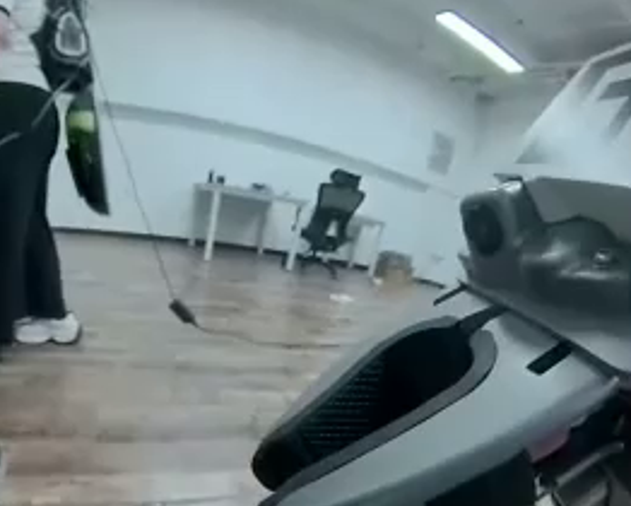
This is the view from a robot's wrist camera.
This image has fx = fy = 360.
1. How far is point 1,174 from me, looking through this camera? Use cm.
Approx. 85.4 centimetres
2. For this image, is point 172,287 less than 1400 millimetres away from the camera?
No
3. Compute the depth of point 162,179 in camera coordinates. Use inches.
Approx. 157.5 inches
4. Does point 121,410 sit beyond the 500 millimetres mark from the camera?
Yes
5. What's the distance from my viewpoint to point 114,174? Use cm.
Approx. 374.1 centimetres
